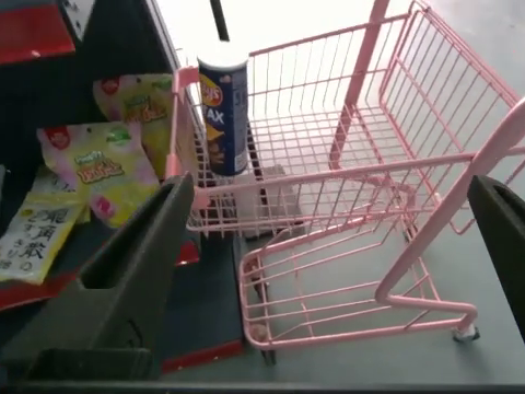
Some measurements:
Query: Can I get the width of the blue can at pixel column 223, row 115?
Result: Roughly 6.5 cm
Query: Estimate depth: the blue can at pixel column 223, row 115.
Result: Roughly 53.2 cm
Query: Tell me how far into the scene the cart at pixel column 440, row 219 sits, measured from the camera.
Result: Roughly 51.1 cm
